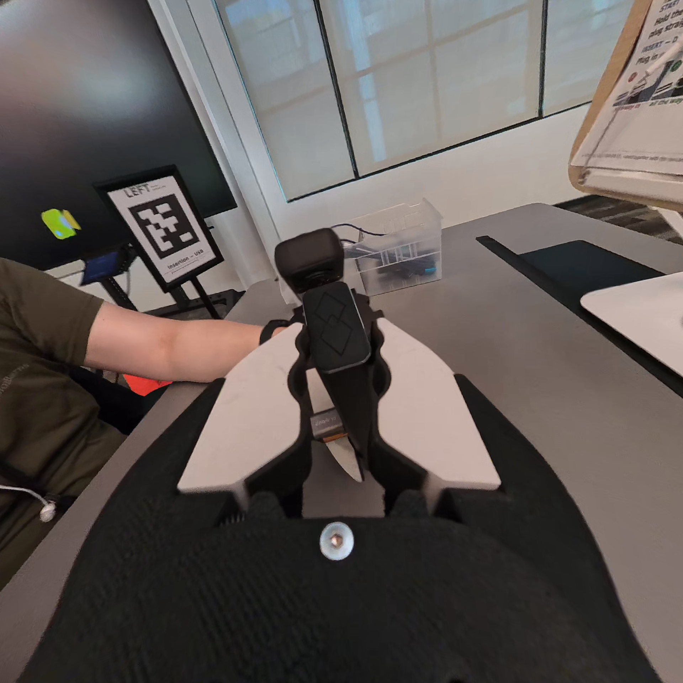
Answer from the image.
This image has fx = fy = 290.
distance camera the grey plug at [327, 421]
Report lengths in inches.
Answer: Approx. 7.6 inches.
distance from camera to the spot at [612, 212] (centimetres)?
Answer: Approx. 227.5 centimetres.
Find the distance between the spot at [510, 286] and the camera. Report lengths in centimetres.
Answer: Approx. 41.5 centimetres.
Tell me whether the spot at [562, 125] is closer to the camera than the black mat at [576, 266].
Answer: No.
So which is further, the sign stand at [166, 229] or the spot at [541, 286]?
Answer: The sign stand at [166, 229].
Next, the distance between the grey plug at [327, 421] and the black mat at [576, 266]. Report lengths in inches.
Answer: Approx. 17.1 inches.
